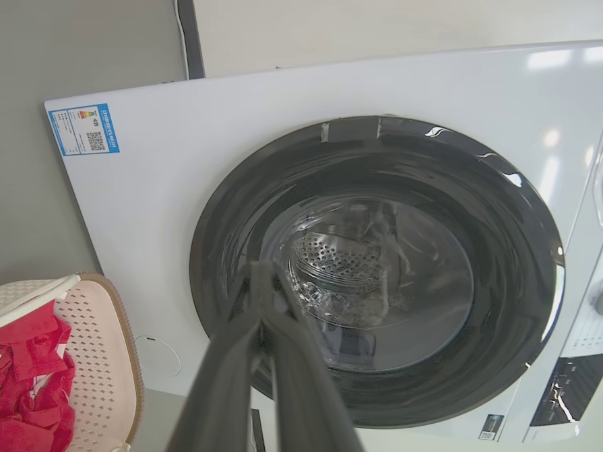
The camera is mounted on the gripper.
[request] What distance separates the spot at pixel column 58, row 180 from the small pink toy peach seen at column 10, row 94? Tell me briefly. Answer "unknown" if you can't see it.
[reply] unknown
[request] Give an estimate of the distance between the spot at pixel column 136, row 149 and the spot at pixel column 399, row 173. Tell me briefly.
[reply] ~36.0 cm
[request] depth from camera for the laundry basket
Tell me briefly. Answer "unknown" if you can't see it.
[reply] The laundry basket sits about 45.6 cm away.
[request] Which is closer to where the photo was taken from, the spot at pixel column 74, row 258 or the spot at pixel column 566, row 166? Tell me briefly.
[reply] Closer: the spot at pixel column 566, row 166
